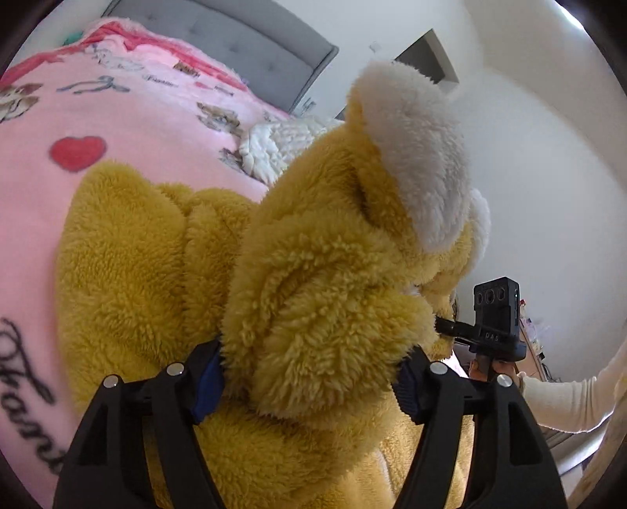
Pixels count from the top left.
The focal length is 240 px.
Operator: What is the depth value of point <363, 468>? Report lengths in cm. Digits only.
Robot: 14.4
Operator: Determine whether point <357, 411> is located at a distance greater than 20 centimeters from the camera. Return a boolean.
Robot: False
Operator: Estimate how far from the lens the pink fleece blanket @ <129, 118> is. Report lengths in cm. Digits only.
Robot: 26.3
